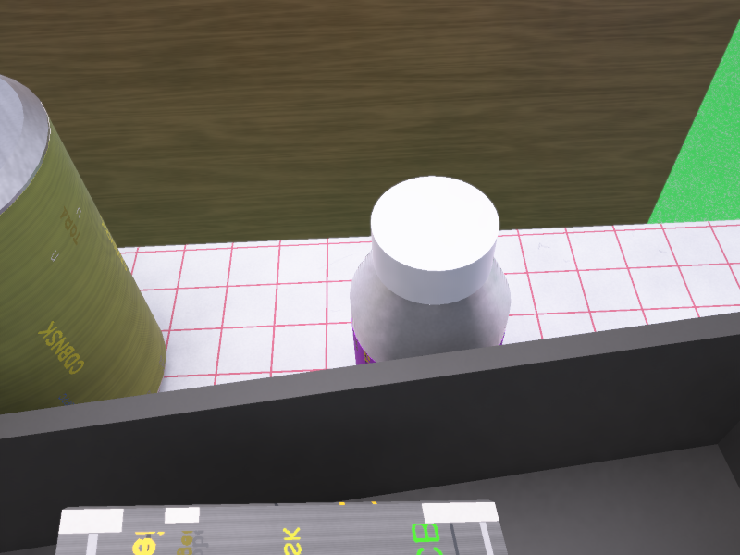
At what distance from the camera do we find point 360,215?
0.77m

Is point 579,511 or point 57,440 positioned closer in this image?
point 57,440

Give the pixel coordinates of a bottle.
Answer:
(429,274)

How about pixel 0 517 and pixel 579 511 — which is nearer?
pixel 0 517

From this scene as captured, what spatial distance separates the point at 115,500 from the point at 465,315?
0.356 ft

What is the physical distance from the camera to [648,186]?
2.452 ft

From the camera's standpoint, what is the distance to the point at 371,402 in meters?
0.15

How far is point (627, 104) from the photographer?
25.75 inches

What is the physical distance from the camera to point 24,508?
17.4cm

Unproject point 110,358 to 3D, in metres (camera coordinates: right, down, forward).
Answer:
(-0.078, 0.024, 0.195)

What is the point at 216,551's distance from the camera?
117 millimetres

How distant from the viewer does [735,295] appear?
25.0 centimetres

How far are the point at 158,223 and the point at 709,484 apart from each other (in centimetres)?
68.3

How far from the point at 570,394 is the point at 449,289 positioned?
4.6 centimetres

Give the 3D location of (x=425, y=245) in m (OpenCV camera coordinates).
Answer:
(0.013, -0.007, 0.148)

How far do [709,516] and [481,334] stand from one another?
0.332 feet

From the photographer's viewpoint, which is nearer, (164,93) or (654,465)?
(654,465)

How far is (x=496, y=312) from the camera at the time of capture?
0.16 m
